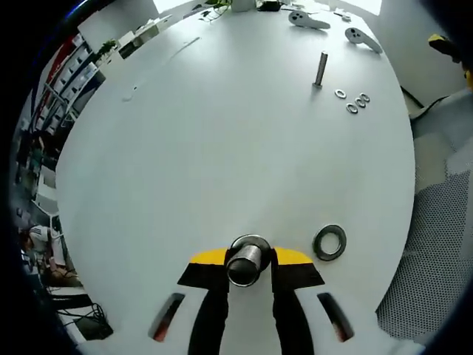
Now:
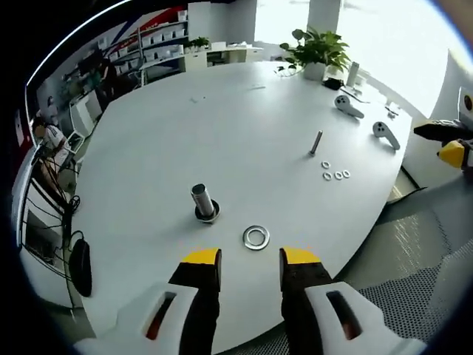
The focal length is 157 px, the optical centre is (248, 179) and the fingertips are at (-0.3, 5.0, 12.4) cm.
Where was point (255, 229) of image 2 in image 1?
[327, 233]
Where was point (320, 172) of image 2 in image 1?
[341, 106]
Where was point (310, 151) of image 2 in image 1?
[314, 84]
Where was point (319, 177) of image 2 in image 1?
[345, 112]
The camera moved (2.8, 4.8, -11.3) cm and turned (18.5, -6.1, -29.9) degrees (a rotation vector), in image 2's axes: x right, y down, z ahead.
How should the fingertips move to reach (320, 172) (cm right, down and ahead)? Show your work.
Match in image 1: (341, 106)
Lens distortion: too large to triangulate
Depth by eye ~ 27.7 cm
Right of the camera ~ 13.7 cm
Down from the camera ~ -1.3 cm
From the fingertips = (right, down, depth) - fingertips = (13.7, -1.3, 27.7) - (-0.3, 5.0, 12.4) = (14.0, -6.3, 15.3) cm
Would the fingertips close on that exact spot? no
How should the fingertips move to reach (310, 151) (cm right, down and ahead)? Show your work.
Match in image 1: (314, 84)
Lens distortion: too large to triangulate
Depth by eye ~ 30.6 cm
Right of the camera ~ 12.8 cm
Down from the camera ~ -5.8 cm
From the fingertips = (right, down, depth) - fingertips = (12.8, -5.8, 30.6) - (-0.3, 5.0, 12.4) = (13.1, -10.8, 18.2) cm
Would the fingertips close on that exact spot? no
